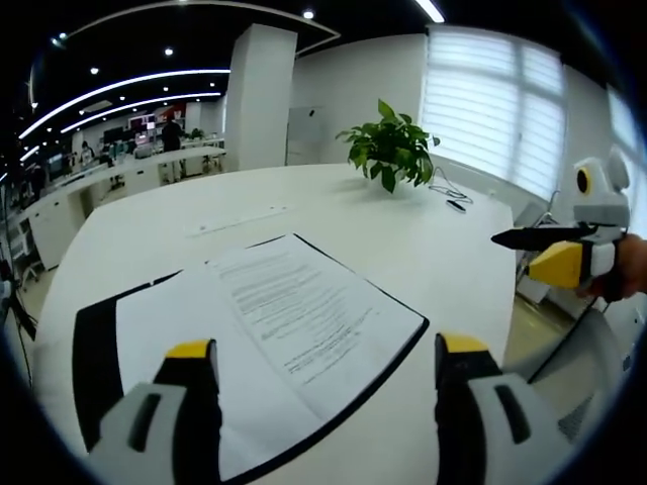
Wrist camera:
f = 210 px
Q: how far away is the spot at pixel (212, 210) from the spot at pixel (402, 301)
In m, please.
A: 0.517
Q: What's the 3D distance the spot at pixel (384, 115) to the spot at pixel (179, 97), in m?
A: 6.752
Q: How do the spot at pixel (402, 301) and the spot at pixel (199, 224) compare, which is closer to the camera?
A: spot at pixel (402, 301)
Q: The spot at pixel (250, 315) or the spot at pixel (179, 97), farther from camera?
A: spot at pixel (179, 97)
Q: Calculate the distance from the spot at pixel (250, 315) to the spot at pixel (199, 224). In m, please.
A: 0.327
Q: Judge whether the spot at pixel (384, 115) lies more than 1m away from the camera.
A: no
